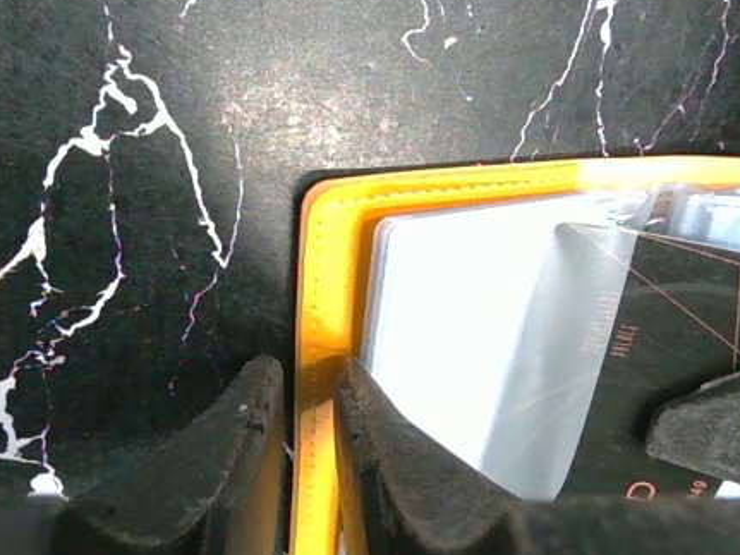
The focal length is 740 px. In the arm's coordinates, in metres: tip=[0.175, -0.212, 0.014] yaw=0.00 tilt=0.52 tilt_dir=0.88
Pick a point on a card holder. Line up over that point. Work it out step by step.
Card holder: at (332, 234)
Where the gripper would land: (302, 368)
Offset right in the image ≈ 0.005 m
Offset up in the image ≈ 0.029 m
Image right, in the arm's axes = (cos(yaw), sin(yaw)) = (cos(0.00), sin(0.00)) = (1.000, 0.000)
Image up, in the arm's axes = (-sin(yaw), cos(yaw)) = (0.000, 1.000)
Move = offset right · image right + offset up · image up = 0.005 · (1.000, 0.000) + 0.029 · (0.000, 1.000) = (0.005, 0.029) m
Target = tip + move = (0.175, -0.212) + (0.005, 0.029) = (0.180, -0.183) m
Distance to move = √(0.005² + 0.029²) = 0.029 m
Lined up before the move (within 0.02 m)? 0.029 ≥ 0.02, so no
